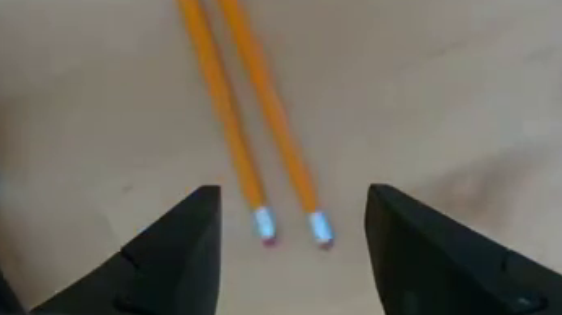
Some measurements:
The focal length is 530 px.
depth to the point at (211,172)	222mm
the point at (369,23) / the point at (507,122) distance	69mm
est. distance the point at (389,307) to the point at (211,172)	140mm
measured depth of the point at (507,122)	216mm
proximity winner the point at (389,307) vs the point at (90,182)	the point at (389,307)
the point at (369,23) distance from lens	200mm
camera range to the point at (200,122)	214mm
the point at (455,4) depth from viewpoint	198mm
